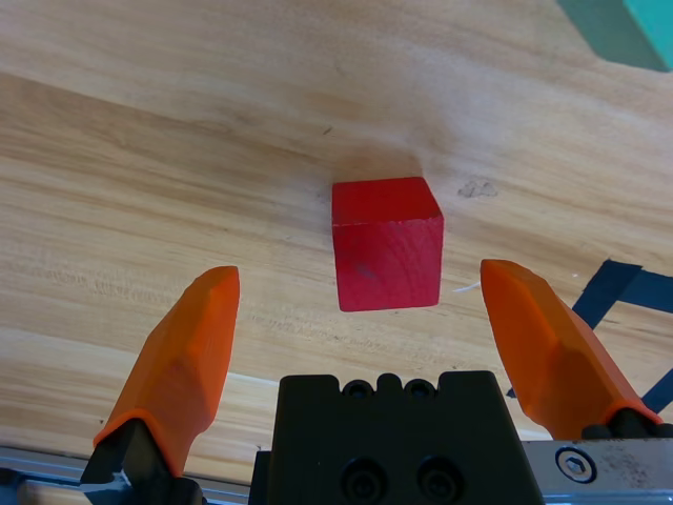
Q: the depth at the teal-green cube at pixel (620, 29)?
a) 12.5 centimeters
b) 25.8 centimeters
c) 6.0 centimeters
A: a
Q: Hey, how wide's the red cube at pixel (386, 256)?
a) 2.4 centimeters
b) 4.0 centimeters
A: b
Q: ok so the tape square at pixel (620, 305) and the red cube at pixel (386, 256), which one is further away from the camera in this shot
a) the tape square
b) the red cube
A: a
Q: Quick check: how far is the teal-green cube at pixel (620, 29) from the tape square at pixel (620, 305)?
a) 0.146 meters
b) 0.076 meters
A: a
